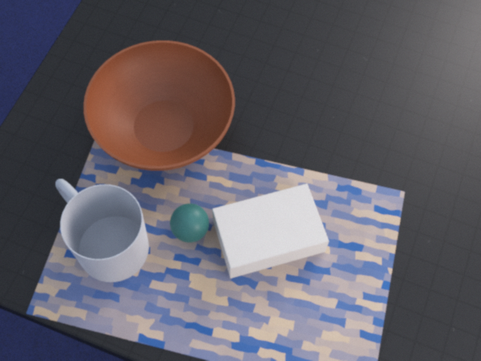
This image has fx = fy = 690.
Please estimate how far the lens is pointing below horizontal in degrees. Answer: 64°
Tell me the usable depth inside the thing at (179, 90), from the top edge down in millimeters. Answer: 53 millimetres
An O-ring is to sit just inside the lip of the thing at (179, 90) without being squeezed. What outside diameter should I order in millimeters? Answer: 165 millimetres
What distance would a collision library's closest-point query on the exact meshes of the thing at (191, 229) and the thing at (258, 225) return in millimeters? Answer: 6 millimetres
